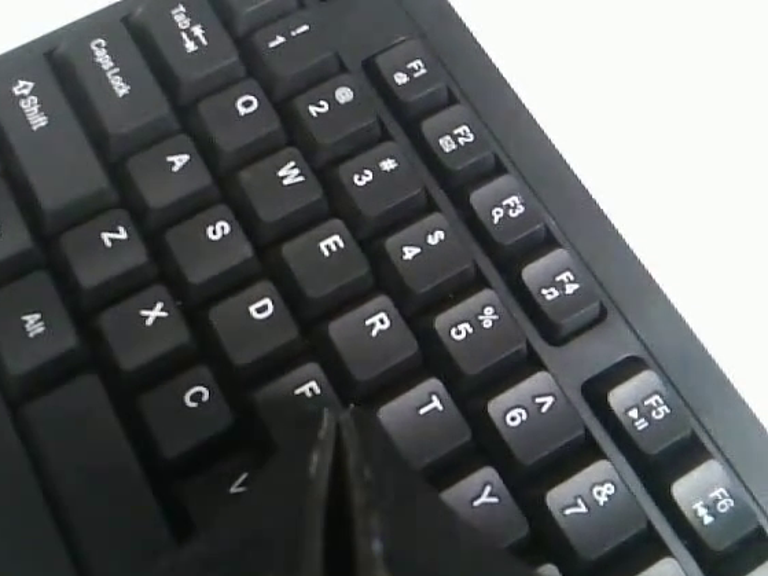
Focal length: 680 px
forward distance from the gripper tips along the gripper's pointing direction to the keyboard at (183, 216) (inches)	1.4
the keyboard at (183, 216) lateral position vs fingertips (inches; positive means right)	-1.2
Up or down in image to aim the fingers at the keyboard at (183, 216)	up
